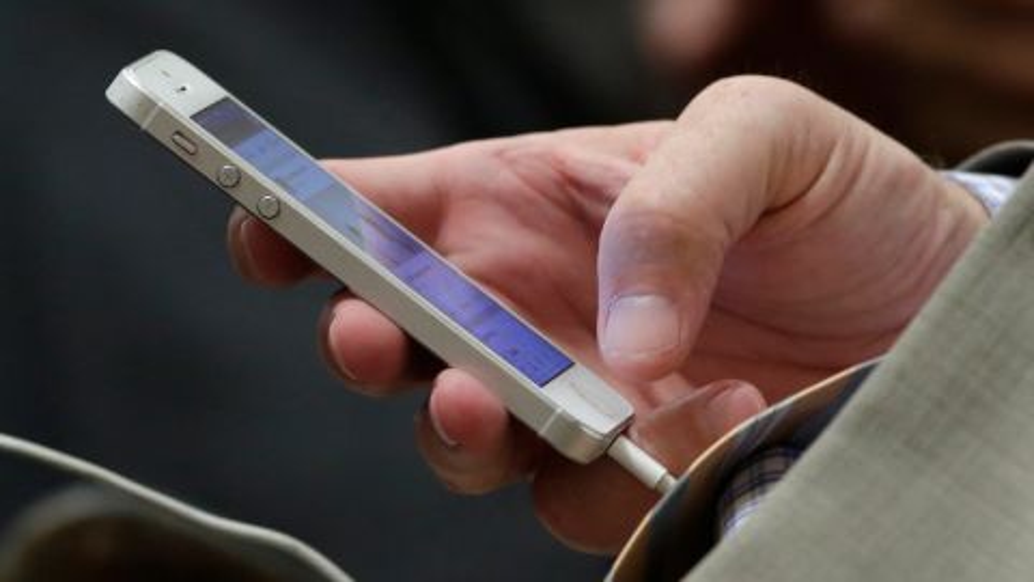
depth of the smartphone screen at (384, 240)
Answer in m.
=> roughly 0.436 meters
Find the true width of the cable connector. Answer in m.
=> roughly 0.005 meters
Range to the cable connector in m?
=> roughly 0.417 meters
Calculate the distance from the smartphone screen at (384, 240) to the cable connector at (640, 464). Answer in m.
=> roughly 0.068 meters
